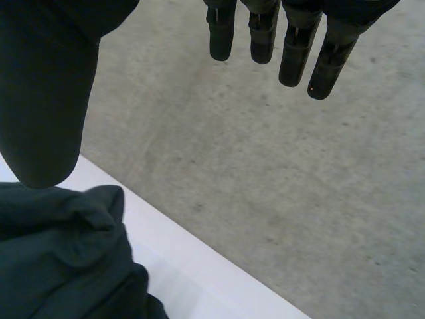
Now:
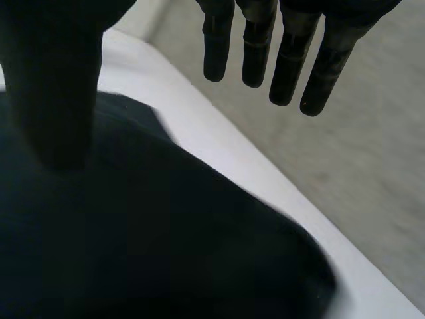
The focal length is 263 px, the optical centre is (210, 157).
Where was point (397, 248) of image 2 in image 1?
[272, 260]
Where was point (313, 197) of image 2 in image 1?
[194, 230]
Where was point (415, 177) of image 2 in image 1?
[271, 194]
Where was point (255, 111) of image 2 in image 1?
[123, 154]
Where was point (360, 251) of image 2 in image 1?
[244, 271]
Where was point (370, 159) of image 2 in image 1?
[235, 184]
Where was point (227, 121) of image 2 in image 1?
[96, 168]
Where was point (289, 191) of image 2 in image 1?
[169, 230]
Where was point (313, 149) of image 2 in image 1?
[186, 183]
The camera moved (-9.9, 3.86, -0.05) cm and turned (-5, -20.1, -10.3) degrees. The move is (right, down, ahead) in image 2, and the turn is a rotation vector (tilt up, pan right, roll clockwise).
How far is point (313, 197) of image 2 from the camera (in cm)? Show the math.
Match in image 1: (194, 230)
Lens distortion: small
Corrected for the turn = (194, 230) rotated by (5, 20.1, 10.3) degrees = (276, 212)
Shift in x = 276 - 313 = -37 px
Pixels from centre = 276 - 210 = 66 px
Depth = (focal length × move right - pixels from centre × move ahead) / shift = (263 × (-9.9) - 66 × (-0.05)) / (-37) = (-2603.7 - (-3.3)) / (-37) = -2600.4 / (-37) = 70.3 cm
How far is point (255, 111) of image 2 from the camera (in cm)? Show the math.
Match in image 1: (123, 154)
Lens distortion: small
Corrected for the turn = (123, 154) rotated by (5, 20.1, 10.3) degrees = (221, 125)
Shift in x = 221 - 255 = -34 px
Pixels from centre = 221 - 210 = 11 px
Depth = (focal length × move right - pixels from centre × move ahead) / shift = (263 × (-9.9) - 11 × (-0.05)) / (-34) = (-2603.7 - (-0.55)) / (-34) = -2603.15 / (-34) = 76.6 cm
